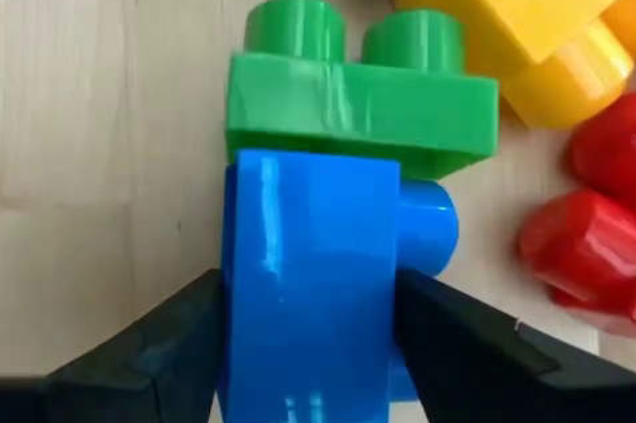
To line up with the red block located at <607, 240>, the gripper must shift right.
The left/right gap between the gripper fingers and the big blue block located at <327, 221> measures 0.3 cm right.
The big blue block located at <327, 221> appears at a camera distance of 9.3 cm.
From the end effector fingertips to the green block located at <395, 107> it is 4.9 cm.
